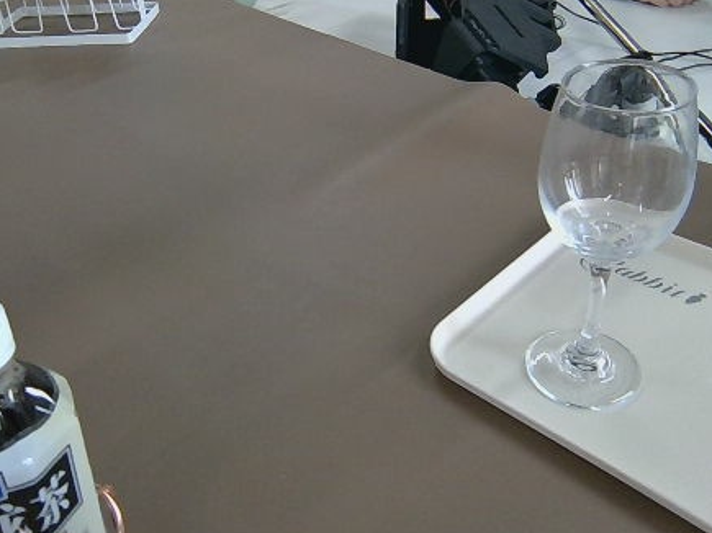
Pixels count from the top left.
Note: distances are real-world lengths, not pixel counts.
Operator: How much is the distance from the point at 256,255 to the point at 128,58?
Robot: 19.6 inches
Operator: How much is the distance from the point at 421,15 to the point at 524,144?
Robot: 14.3 inches
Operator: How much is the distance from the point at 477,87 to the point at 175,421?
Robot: 20.5 inches
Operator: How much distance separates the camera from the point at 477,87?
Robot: 32.7 inches
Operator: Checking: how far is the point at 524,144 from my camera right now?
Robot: 28.7 inches
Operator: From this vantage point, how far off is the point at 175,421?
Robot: 18.9 inches
